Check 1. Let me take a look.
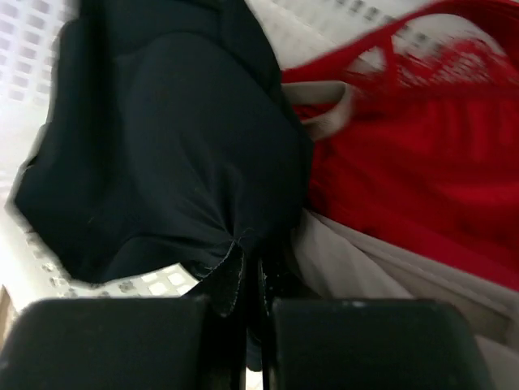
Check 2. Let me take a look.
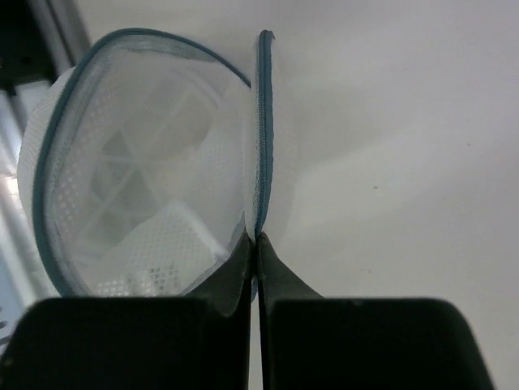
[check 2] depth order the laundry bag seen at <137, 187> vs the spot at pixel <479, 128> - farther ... the spot at pixel <479, 128>
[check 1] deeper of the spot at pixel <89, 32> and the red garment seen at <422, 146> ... the spot at pixel <89, 32>
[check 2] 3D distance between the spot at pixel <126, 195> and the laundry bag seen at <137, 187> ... 0.010 m
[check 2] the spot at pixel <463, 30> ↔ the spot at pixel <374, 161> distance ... 0.206 m
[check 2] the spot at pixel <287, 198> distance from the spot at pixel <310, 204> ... 0.025 m
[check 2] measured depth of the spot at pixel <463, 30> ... 0.369 m
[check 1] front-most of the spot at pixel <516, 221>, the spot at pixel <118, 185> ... the spot at pixel <516, 221>
